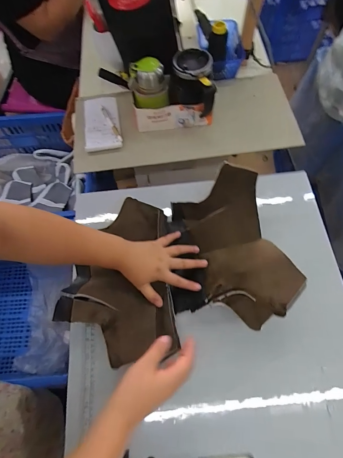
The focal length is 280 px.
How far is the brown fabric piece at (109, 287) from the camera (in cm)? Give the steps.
Endpoints: (126, 199), (125, 364)
Physical size ≈ 31.0 cm
Size in pixels = sqrt((126 - 125)^2 + (364 - 199)^2) = 165 px
Depth = focal length * physical size / size in pixels = 280 * 31.0 / 165 = 52.6 cm
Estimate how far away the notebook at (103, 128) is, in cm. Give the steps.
Endpoints: (103, 97), (103, 151)
Physical size ≈ 13.5 cm
Size in pixels = 151 - 97 = 54 px
Depth = focal length * physical size / size in pixels = 280 * 13.5 / 54 = 70.0 cm
